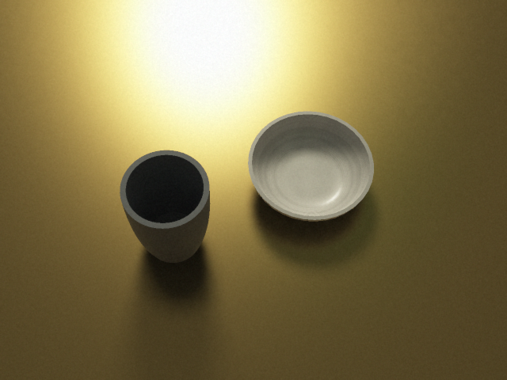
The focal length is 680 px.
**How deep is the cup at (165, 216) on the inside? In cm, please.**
Around 7.4 cm.

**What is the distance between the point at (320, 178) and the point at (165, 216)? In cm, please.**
Around 12.7 cm.

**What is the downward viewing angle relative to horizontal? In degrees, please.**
Around 62°.

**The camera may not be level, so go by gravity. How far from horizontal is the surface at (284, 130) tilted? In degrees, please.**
Around 55°.

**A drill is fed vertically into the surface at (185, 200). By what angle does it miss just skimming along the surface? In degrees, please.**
Around 9°.

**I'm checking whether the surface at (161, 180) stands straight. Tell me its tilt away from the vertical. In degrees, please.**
Around 4°.

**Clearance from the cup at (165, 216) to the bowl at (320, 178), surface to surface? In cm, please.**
Around 4.2 cm.

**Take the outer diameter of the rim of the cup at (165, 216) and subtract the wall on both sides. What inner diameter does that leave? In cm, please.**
Around 5.2 cm.

